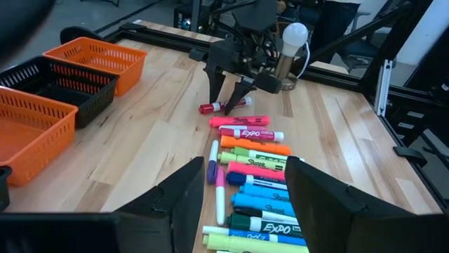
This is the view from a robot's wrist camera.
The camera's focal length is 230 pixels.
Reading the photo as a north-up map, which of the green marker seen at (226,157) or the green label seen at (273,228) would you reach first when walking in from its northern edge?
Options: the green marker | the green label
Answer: the green marker
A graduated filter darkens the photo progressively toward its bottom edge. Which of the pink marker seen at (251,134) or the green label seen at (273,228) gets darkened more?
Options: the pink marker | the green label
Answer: the green label
